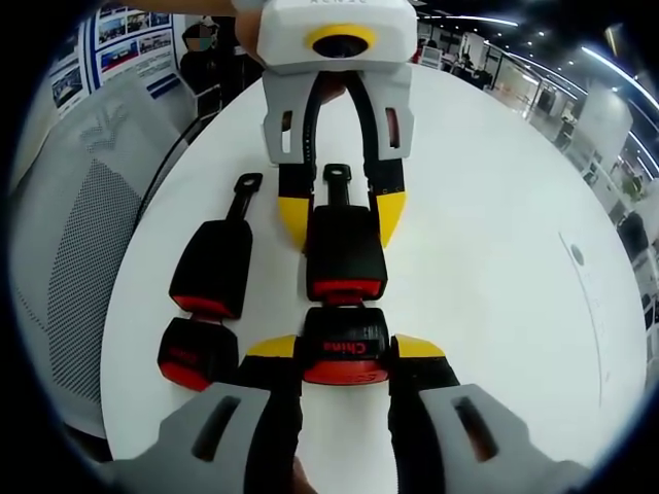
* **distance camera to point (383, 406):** 114 mm.
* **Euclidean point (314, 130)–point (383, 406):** 186 mm.
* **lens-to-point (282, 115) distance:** 113 mm.
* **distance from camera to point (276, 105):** 109 mm.
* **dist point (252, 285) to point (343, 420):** 117 mm.
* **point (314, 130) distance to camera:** 128 mm.
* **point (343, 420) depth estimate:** 107 mm.
